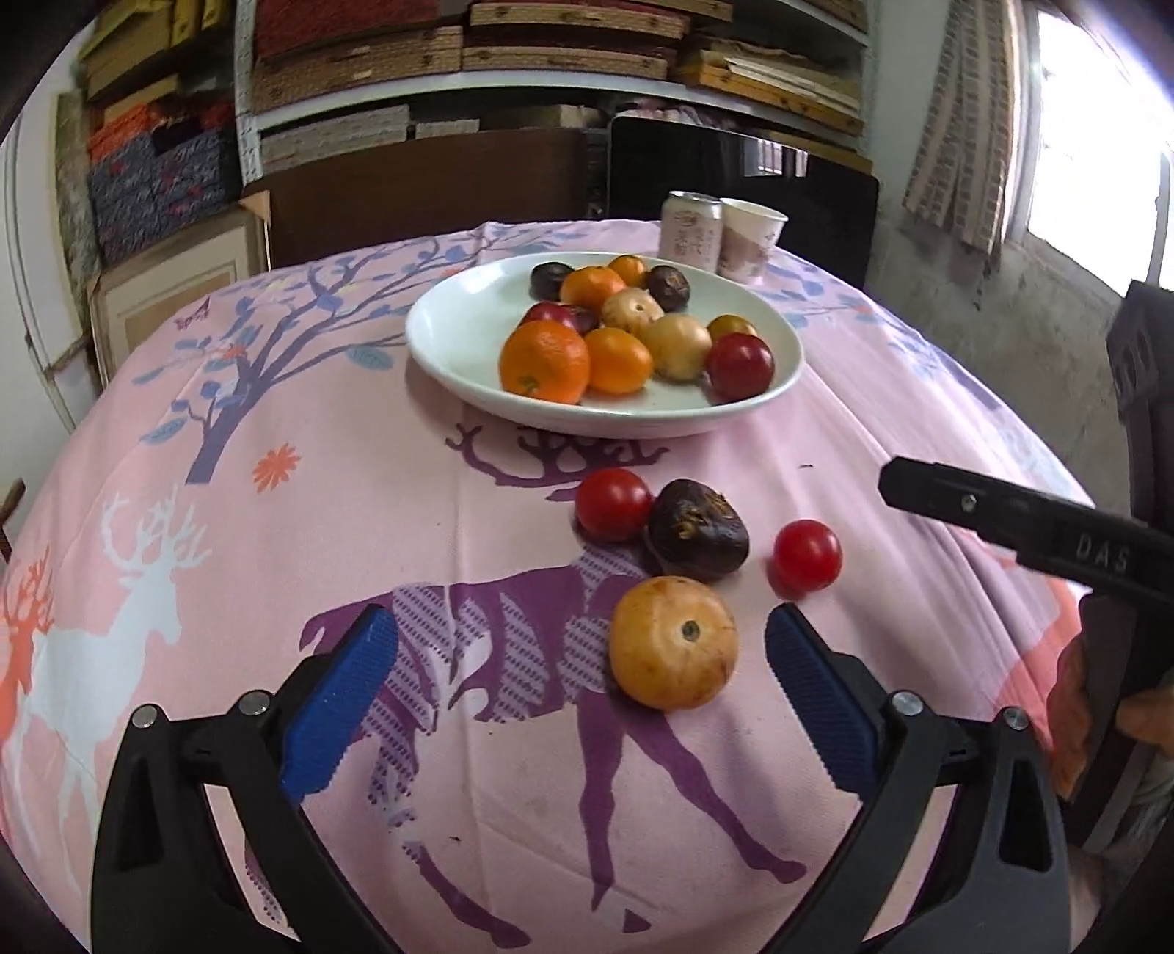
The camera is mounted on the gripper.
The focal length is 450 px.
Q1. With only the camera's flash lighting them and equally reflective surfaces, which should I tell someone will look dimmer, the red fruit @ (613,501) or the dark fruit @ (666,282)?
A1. the dark fruit

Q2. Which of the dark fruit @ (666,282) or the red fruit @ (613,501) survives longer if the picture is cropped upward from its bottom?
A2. the dark fruit

